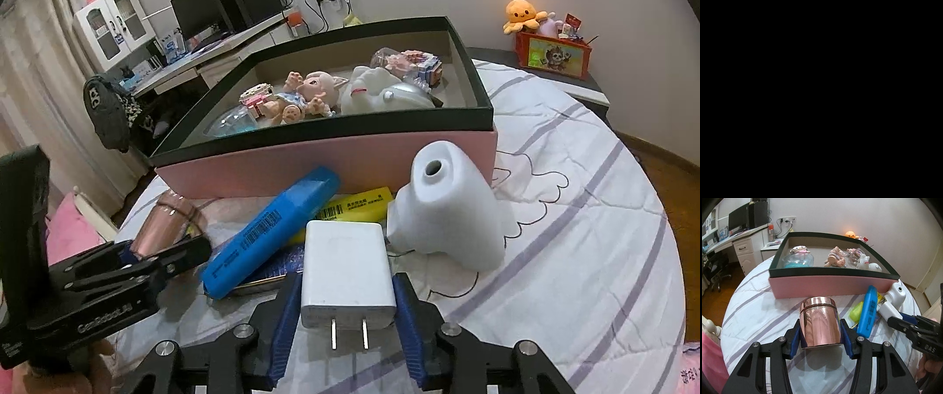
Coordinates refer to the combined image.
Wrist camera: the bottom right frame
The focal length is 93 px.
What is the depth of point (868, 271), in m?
0.140
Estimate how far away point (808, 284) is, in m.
0.139
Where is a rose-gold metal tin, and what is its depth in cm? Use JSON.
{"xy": [820, 323], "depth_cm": 8.6}
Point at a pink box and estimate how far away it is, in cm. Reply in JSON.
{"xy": [830, 287], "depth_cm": 15.2}
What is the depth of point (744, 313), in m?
0.117
